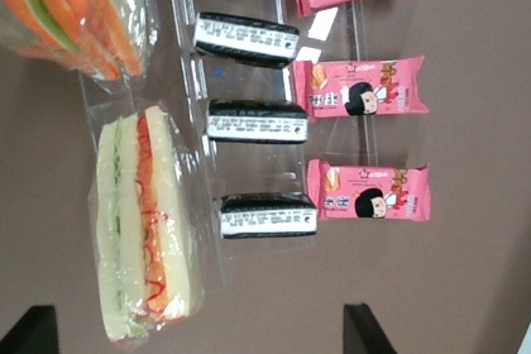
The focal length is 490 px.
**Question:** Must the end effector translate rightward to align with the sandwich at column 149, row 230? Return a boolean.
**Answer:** False

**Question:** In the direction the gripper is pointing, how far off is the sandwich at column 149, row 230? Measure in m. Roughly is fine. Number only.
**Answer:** 0.12

